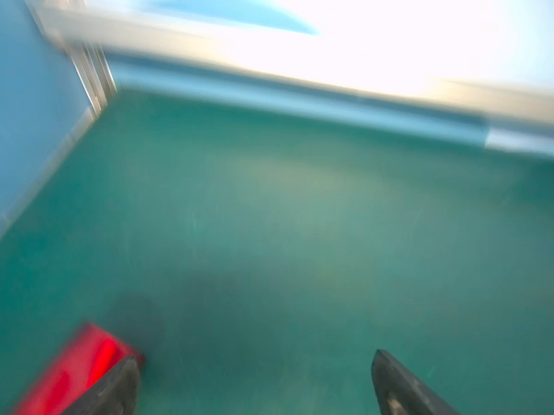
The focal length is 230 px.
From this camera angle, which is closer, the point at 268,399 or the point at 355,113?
the point at 268,399

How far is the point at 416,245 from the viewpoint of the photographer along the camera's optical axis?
10.72 inches

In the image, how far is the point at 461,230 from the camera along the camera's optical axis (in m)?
0.300

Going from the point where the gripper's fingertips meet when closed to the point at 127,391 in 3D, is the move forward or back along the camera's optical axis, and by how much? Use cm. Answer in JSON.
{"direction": "back", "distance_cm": 1.7}

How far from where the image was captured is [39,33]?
0.874ft

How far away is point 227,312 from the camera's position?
18.9 centimetres

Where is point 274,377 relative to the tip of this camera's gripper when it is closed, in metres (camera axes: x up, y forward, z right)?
(-0.062, 0.080, 0.008)

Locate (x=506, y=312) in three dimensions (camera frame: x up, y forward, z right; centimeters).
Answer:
(-9.6, 24.3, 22.0)

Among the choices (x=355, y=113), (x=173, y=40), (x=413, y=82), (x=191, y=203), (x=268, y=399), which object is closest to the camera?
(x=268, y=399)

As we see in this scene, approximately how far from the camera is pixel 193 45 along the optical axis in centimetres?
28.7

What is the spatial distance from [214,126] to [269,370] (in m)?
0.292

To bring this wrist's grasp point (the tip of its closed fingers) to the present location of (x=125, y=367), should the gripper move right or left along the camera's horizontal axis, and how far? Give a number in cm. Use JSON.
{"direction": "left", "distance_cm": 4.4}

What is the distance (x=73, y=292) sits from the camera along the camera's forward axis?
17.3cm

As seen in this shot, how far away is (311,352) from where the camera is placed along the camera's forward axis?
0.185 m

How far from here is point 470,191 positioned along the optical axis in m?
0.346

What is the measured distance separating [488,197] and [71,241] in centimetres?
49.5

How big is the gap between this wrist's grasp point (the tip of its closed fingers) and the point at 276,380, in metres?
0.102

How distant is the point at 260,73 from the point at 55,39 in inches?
9.78

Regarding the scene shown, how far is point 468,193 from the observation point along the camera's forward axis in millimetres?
343

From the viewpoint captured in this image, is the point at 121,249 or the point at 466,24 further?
the point at 466,24

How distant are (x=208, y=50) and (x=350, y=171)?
0.226 metres

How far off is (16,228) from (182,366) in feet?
0.673

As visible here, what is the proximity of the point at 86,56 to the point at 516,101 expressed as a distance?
54.8 cm

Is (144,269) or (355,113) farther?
(355,113)

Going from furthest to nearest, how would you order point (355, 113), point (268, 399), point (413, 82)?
point (355, 113) > point (413, 82) > point (268, 399)

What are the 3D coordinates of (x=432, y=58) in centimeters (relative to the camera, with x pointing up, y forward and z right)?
(18.2, 35.0, 20.1)

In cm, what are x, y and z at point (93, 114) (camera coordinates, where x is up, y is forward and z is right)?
(12.1, 31.2, -25.8)
